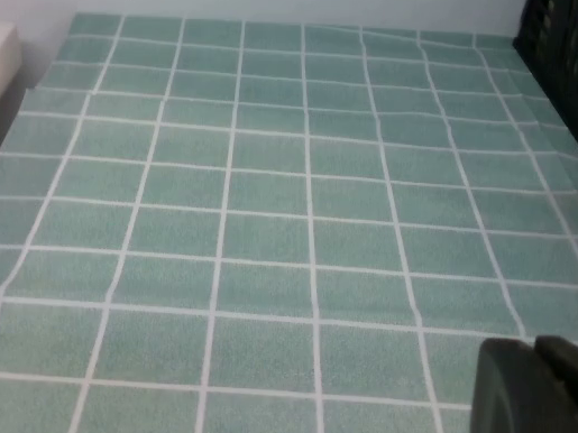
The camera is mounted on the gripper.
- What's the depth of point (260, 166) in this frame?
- 417 mm
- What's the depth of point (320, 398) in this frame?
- 289 mm
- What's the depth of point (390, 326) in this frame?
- 324 mm
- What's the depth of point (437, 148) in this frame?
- 448 mm
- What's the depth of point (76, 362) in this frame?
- 293 mm
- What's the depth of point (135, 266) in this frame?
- 341 mm
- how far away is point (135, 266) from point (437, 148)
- 215 mm
